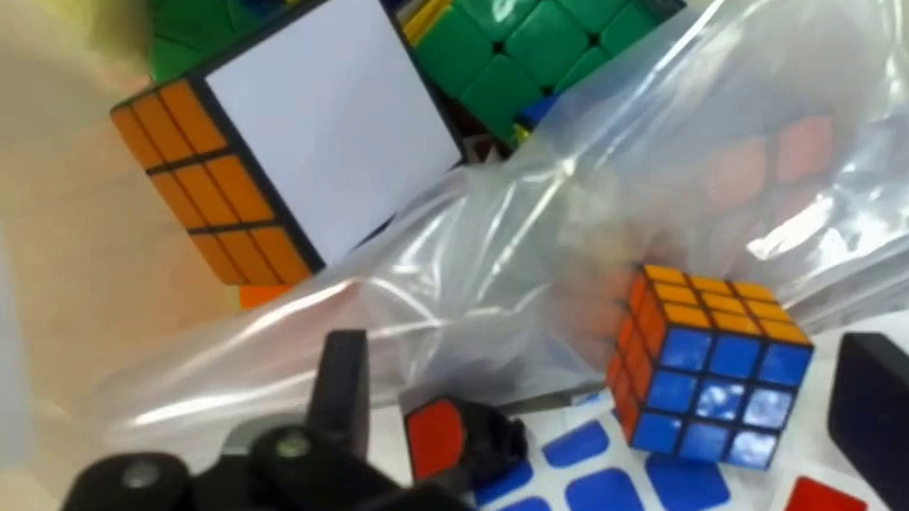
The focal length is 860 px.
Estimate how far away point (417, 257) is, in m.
0.174
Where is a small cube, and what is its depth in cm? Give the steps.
Position in the image: (711, 358)
Edge pixels: (615, 350), (798, 387)
Size in the image = sqrt((798 - 615)**2 + (387 - 350)**2) = 187 px
Real size ~ 3.7 cm
Depth = focal length * real size / size in the image = 860 * 3.7 / 187 = 17.0 cm
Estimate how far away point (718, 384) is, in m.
0.167
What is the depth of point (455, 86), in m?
0.232
